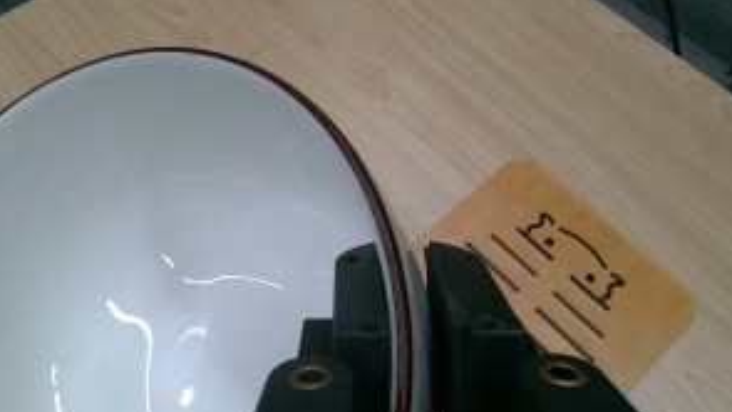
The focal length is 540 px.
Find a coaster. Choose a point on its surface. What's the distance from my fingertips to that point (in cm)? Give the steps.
Where the fingertips would meet: at (404, 281), depth ≈ 11.2 cm
Coaster: at (604, 309), depth ≈ 30.5 cm
Ahead = object depth - fingertip depth = 30.5 - 11.2 = 19.3 cm
Right of the fingertips ≈ 12.9 cm
Down from the fingertips ≈ 2.7 cm
Distance = √(ahead² + right² + down²) = √(19.3² + 12.9² + 2.7²) = 23.4 cm
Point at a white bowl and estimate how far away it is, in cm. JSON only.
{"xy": [105, 276], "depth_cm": 18.1}
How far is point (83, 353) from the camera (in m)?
0.182
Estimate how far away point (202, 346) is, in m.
0.187
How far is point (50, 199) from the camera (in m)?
0.167
